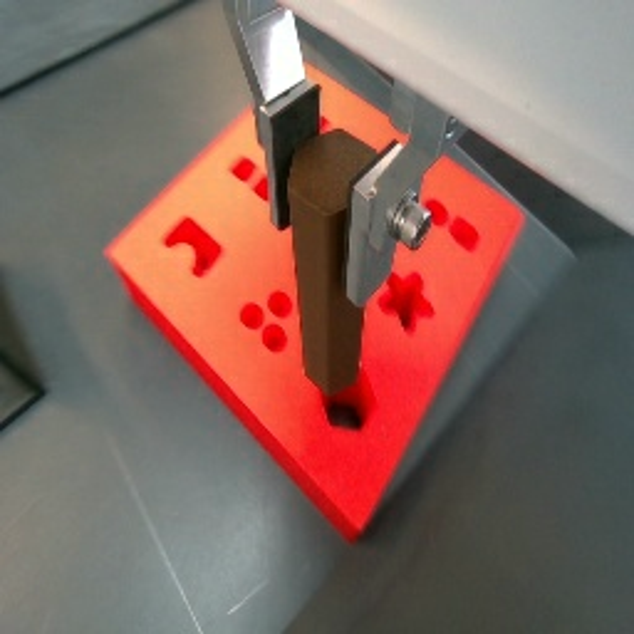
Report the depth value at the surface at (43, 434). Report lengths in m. 0.279
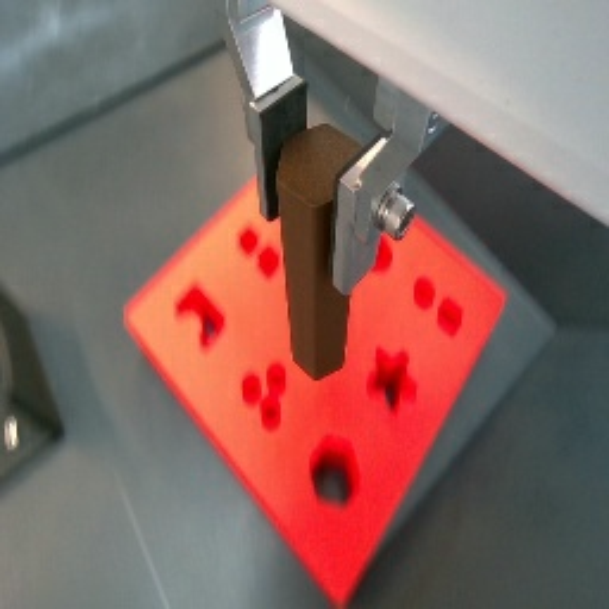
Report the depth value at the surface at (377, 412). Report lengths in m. 0.274
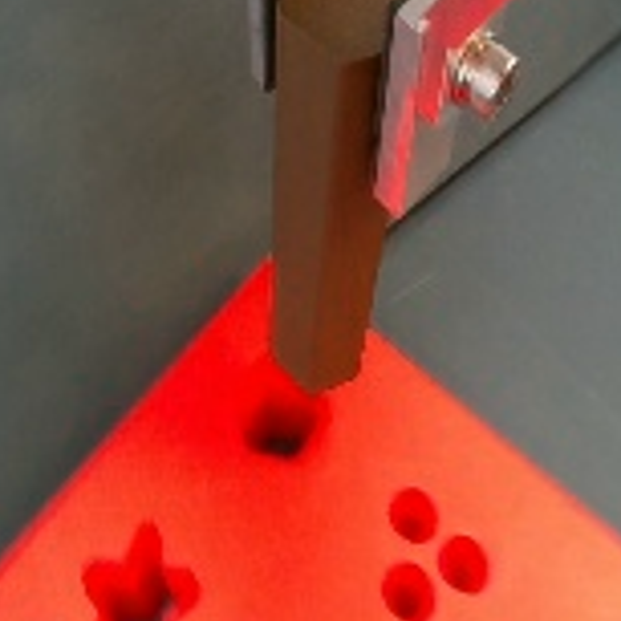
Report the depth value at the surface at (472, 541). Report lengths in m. 0.220
